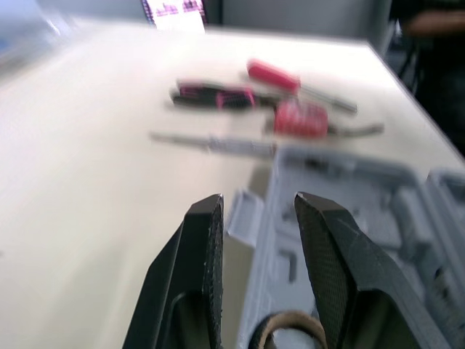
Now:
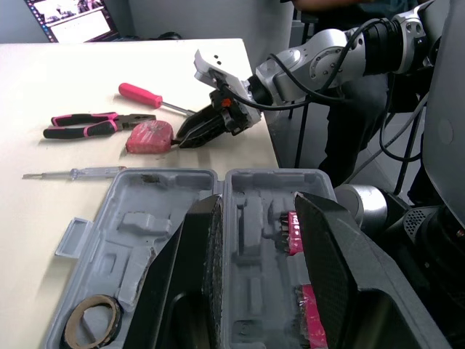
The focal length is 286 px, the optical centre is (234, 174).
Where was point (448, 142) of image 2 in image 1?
out of view
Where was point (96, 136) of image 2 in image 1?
[231, 109]
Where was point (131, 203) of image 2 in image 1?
[299, 189]
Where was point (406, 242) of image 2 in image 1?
out of view
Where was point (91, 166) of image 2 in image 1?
[229, 140]
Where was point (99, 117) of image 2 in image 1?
[233, 90]
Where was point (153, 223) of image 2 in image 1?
hidden
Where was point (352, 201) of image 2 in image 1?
out of view
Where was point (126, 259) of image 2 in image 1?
hidden
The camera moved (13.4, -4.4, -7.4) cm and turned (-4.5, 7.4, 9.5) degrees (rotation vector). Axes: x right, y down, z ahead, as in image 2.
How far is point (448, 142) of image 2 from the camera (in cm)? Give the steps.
In image 1: out of view, so can't triangulate
Estimated depth ~ 20.5 cm
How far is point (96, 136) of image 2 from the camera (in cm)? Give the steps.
In image 1: (231, 109)
Lens distortion: small
Corrected for the turn = (231, 109) rotated by (4.5, -7.4, -9.5) degrees = (180, 89)
Shift in x = 180 - 96 = 84 px
Pixels from centre = 180 - 234 = -54 px
Depth = (focal length * move right - pixels from centre * move ahead) / shift = (286 * 13.4 - (-54) * (-7.4)) / 84 = (3832.4 - 399.6) / 84 = 3432.8 / 84 = 40.9 cm
